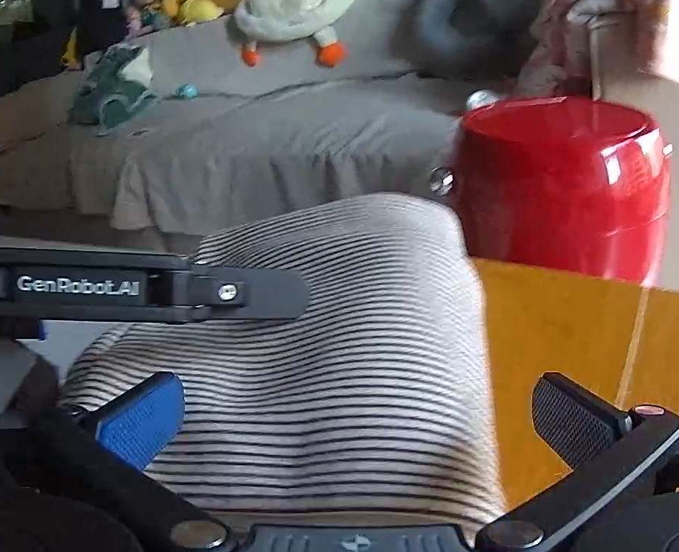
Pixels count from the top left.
Question: Compared with the surface at 352,26, is the surface at 482,79 closer to the camera? Write 1 for yes and 0 for no.
Answer: 1

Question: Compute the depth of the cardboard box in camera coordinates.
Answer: The camera can't see the cardboard box from here.

Question: Does the surface at 24,175 lie beyond 1000 millimeters of the camera? Write 1 for yes and 0 for no.
Answer: 1

Question: Distance from camera to the glossy red stool: does it exceed 200 millimeters? Write 1 for yes and 0 for no.
Answer: 1

Question: Point to the grey-covered sofa, then give the depth in mm.
Answer: 221,137, 1167 millimeters

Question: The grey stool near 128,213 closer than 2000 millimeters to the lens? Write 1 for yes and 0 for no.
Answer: This image doesn't seem to have a grey stool in it.

